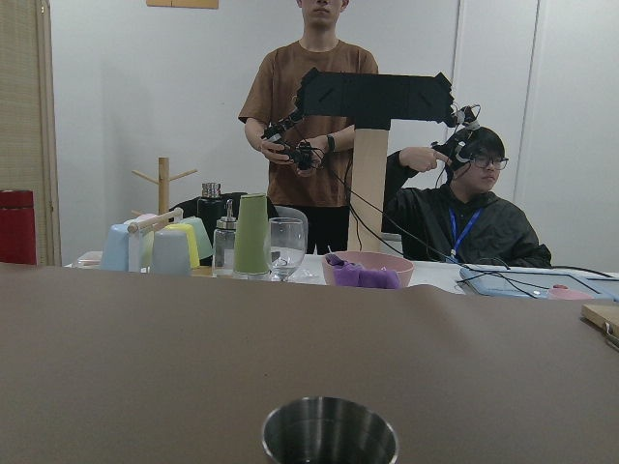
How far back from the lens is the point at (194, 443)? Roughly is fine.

33 cm

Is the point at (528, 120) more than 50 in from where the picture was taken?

yes

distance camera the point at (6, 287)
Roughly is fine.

64 cm

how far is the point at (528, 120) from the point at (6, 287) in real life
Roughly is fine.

264 cm

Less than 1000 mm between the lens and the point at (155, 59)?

no

